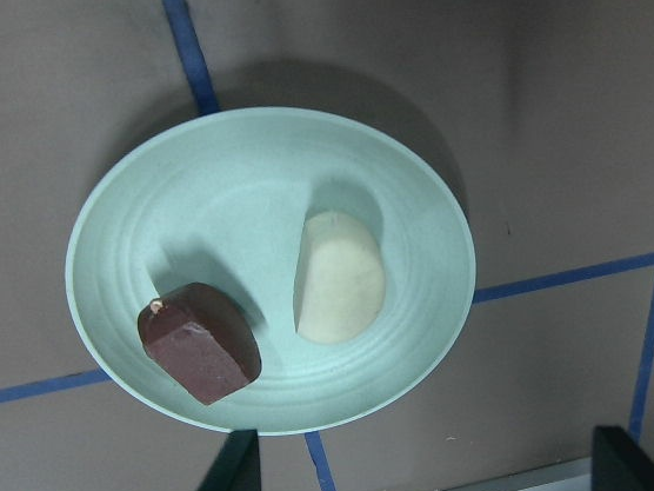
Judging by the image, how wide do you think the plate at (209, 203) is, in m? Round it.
Approximately 0.19 meters.
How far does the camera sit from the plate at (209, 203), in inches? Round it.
The plate at (209, 203) sits about 10 inches away.
